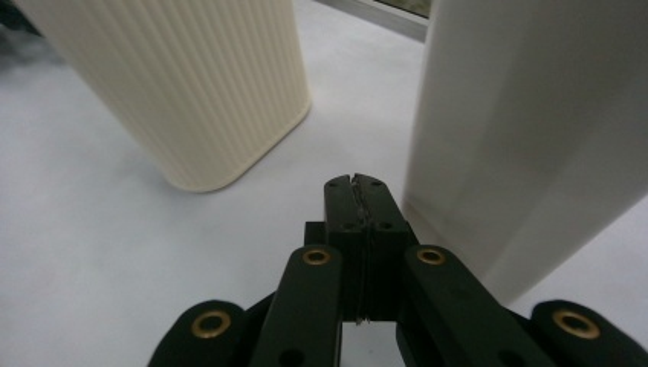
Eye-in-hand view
Subtracting the depth of the ribbed cream bottle near x=190, y=84 from that of pixel x=141, y=213 gives 4.4 centimeters.
Subtracting the depth of pixel x=237, y=49 from that of pixel x=113, y=216 gives 3.6 centimeters.
Subtracting the depth of pixel x=336, y=271 from that of pixel x=37, y=17 gives 3.5 centimeters.
The distance from the camera to pixel x=86, y=210 is 18.1 centimeters.
